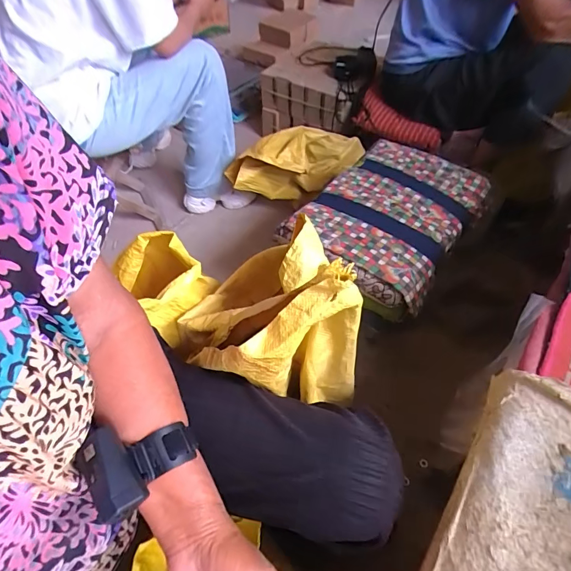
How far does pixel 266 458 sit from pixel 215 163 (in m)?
0.987

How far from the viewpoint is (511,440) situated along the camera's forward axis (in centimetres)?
36.6

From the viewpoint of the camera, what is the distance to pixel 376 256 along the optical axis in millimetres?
736

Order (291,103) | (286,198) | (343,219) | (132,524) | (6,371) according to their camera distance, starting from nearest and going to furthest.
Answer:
(6,371) → (132,524) → (343,219) → (286,198) → (291,103)

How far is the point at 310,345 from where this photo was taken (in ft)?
1.463

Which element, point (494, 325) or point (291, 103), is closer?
point (494, 325)

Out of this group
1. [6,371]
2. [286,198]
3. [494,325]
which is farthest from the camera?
[286,198]

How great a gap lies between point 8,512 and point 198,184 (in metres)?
1.075

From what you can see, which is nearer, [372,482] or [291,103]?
[372,482]

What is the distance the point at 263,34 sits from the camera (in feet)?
5.929

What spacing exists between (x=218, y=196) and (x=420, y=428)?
90.3cm

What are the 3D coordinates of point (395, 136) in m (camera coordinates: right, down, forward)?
(0.339, -0.459, 1.178)

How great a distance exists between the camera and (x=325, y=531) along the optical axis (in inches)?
14.11

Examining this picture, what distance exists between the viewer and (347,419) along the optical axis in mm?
381

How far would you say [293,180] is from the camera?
3.800ft

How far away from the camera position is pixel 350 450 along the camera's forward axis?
34.9 centimetres

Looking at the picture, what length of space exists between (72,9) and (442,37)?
0.873 m

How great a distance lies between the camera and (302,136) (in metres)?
1.115

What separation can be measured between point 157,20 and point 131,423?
889 millimetres

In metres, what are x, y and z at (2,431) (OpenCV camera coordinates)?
(-0.177, 0.091, 0.240)

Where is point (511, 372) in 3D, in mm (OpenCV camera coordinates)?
(245, 94, 417)

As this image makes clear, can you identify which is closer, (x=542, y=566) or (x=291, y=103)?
(x=542, y=566)

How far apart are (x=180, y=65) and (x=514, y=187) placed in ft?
3.556
